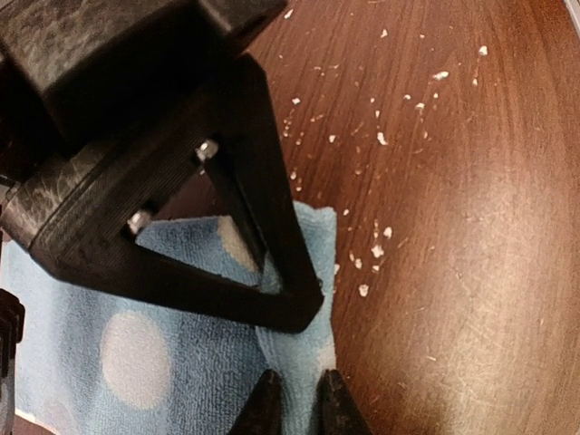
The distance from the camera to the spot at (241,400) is 0.094 metres.
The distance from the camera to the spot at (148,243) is 0.126 metres.
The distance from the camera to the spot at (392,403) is 0.092 metres.
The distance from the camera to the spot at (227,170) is 0.085 metres.
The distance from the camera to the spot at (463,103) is 0.114 metres.
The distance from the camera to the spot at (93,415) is 0.109 metres.
